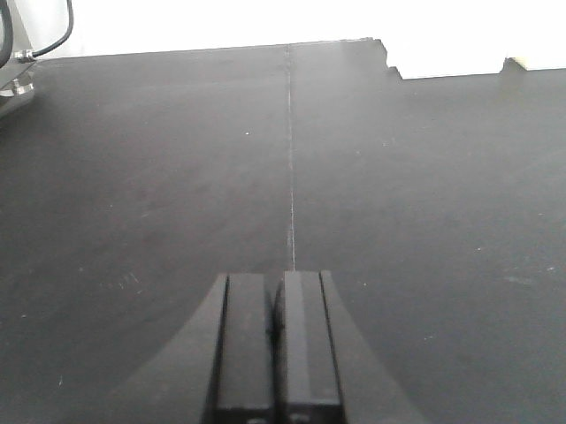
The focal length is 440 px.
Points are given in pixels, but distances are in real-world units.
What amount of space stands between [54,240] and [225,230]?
0.475ft

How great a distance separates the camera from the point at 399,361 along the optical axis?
10.06 inches

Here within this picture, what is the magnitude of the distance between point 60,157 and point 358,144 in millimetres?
328

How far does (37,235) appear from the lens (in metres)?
0.378

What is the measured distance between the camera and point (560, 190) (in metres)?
0.373

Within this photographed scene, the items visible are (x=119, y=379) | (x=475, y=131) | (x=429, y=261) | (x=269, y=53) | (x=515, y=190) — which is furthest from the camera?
(x=269, y=53)

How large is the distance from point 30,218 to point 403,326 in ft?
1.089

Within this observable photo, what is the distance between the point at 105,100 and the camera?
620mm

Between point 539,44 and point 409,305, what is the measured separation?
450 mm

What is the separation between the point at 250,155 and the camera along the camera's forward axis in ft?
1.510

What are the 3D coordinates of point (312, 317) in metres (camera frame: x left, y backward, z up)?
(-0.008, -0.093, -0.027)

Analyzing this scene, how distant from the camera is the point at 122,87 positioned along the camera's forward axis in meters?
0.654

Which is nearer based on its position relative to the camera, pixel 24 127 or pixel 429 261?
pixel 429 261

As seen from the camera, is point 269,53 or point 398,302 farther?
point 269,53

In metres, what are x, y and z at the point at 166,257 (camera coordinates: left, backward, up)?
(0.083, -0.342, -0.052)

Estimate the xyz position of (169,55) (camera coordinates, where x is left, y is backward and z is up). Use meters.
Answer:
(0.180, -0.762, 0.238)

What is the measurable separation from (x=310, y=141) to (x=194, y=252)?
19.6 centimetres

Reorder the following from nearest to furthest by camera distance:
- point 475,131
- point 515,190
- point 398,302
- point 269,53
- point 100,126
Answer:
point 398,302
point 515,190
point 475,131
point 100,126
point 269,53

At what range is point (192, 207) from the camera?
394 millimetres

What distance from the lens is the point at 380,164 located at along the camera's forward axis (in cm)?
42.7

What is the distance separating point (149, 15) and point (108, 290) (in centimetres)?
57.9

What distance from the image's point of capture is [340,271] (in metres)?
0.316

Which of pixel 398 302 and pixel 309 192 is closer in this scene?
pixel 398 302
